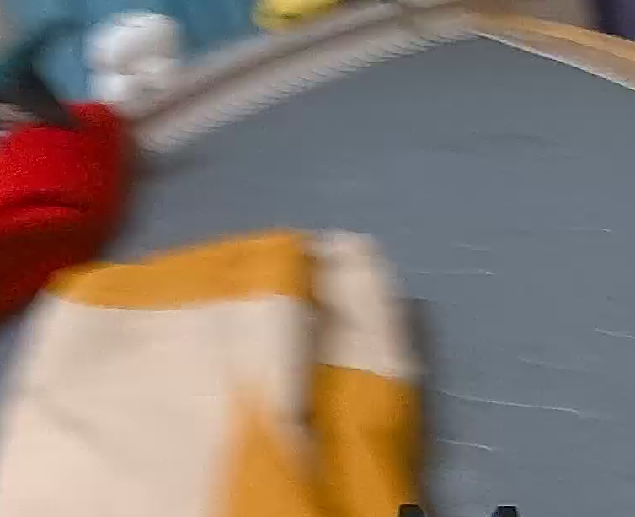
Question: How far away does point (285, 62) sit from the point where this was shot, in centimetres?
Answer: 118.6

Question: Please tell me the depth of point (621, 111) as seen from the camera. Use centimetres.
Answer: 51.3

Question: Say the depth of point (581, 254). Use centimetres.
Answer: 33.3

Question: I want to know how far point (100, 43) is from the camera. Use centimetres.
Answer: 116.8

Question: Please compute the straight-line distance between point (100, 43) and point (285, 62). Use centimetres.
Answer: 48.4

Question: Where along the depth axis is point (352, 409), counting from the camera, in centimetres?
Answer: 26.4

